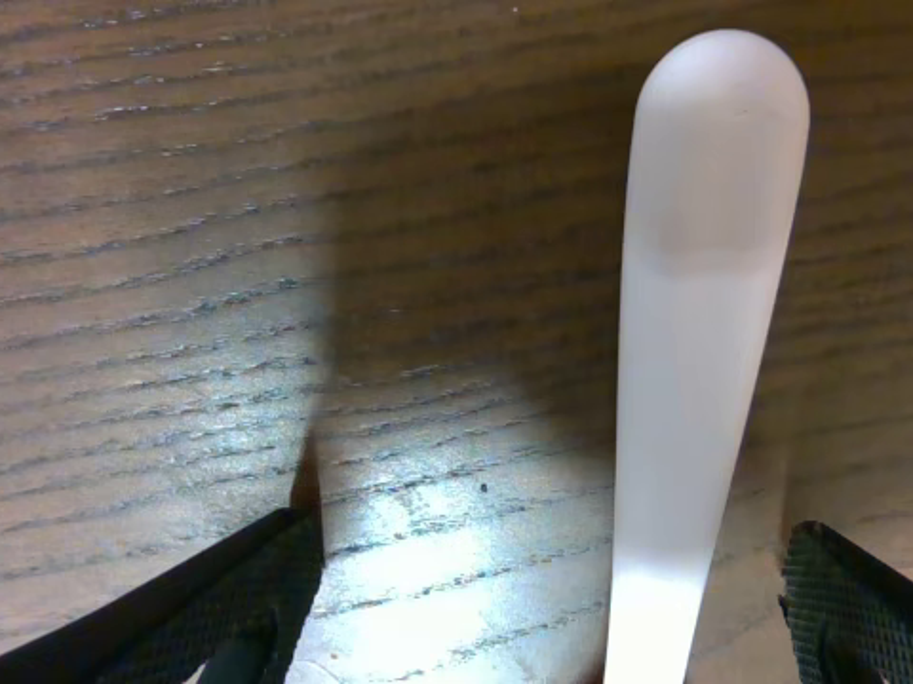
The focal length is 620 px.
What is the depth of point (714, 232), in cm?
8.2
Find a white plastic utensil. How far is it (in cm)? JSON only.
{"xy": [723, 111], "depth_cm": 7.7}
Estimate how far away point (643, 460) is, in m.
0.092
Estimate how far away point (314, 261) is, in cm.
8.5
